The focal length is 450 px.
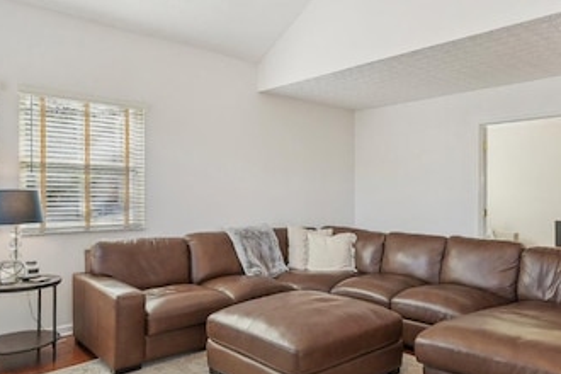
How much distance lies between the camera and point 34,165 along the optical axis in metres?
3.99

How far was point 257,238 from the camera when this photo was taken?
4682mm

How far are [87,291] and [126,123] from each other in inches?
64.4

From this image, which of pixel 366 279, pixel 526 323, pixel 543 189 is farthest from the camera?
pixel 543 189

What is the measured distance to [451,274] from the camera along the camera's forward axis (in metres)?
3.92

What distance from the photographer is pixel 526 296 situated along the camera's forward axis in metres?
3.39

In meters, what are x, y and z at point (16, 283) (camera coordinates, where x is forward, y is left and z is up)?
(3.51, 1.90, -0.71)

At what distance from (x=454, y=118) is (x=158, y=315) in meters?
3.87

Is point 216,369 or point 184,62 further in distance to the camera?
point 184,62

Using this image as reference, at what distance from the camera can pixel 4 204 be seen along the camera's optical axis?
3.35m

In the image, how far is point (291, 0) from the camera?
4.57 m

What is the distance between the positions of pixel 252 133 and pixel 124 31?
1672 millimetres

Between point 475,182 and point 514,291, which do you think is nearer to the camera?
point 514,291

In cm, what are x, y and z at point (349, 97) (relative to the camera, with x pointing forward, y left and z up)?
(553, -88, 110)

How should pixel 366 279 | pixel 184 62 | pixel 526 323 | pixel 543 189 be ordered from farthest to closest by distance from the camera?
1. pixel 543 189
2. pixel 184 62
3. pixel 366 279
4. pixel 526 323

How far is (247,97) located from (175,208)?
5.04 ft

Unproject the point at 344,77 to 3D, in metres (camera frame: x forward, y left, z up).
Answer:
(4.57, -0.68, 1.11)

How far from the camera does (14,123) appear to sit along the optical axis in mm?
3903

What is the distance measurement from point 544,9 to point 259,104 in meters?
3.30

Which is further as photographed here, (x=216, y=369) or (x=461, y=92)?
(x=461, y=92)

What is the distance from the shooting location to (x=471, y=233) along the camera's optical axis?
194 inches

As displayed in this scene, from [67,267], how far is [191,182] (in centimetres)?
140

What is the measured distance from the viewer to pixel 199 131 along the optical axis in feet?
16.2
